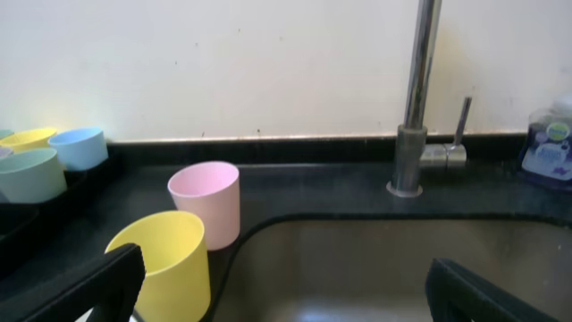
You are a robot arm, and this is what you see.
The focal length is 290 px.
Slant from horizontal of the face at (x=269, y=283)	81 degrees
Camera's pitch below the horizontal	27 degrees
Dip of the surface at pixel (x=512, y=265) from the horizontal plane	78 degrees
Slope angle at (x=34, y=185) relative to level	82 degrees
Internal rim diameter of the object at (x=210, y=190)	7cm
